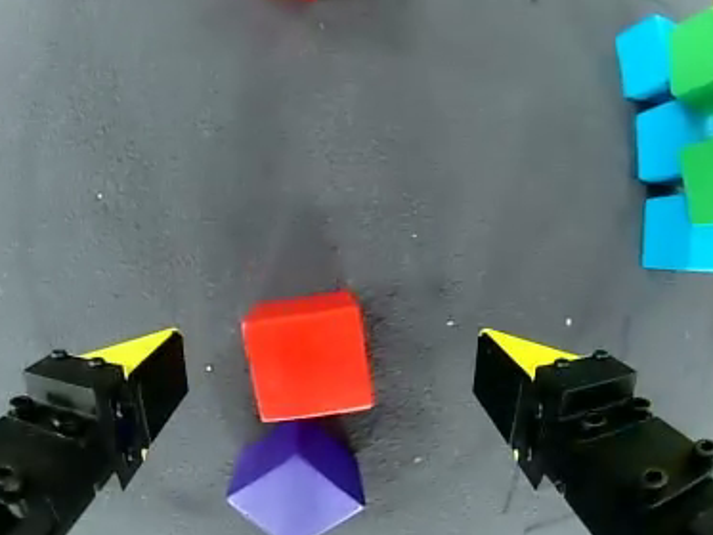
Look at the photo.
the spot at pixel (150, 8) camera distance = 11 cm
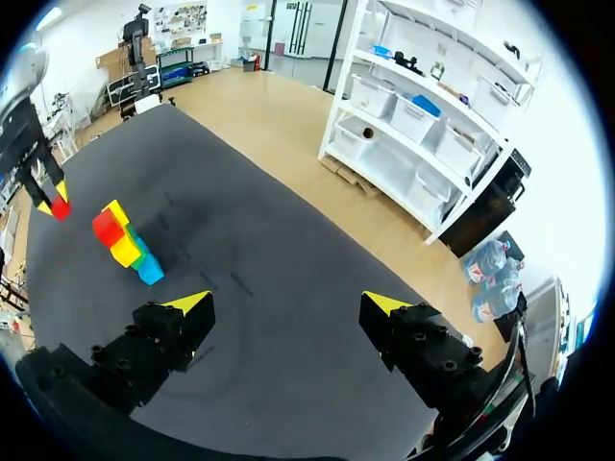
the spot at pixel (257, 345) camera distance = 22 cm
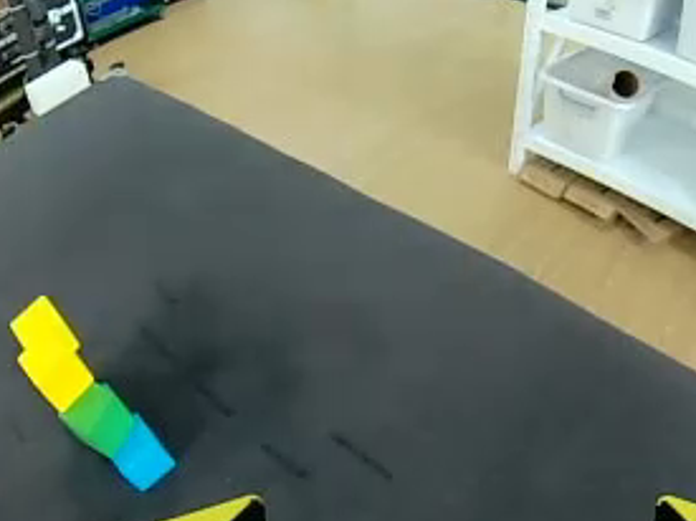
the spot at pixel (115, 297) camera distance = 43 cm
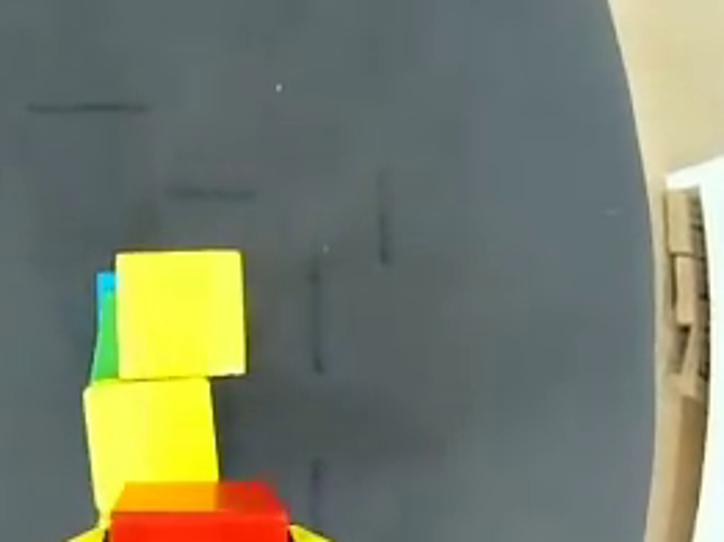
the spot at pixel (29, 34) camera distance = 20 cm
